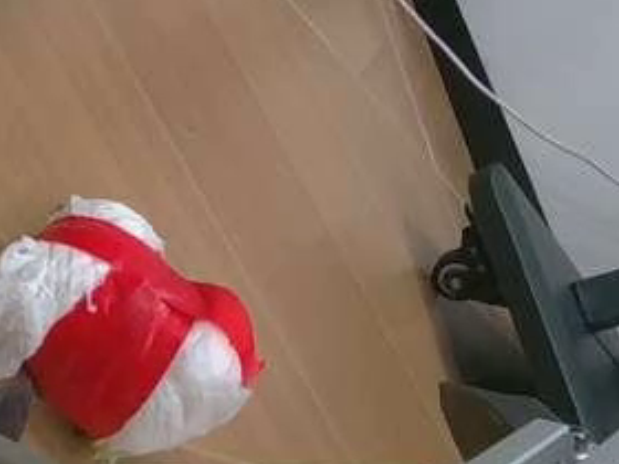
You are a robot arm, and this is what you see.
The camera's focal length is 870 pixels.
(1) The red-and-white wrapper: how wide?
a. 2.7 cm
b. 5.2 cm
Solution: b
(2) Next: overall length of the red-and-white wrapper.
a. 7.7 cm
b. 4.3 cm
c. 13.6 cm
Solution: a
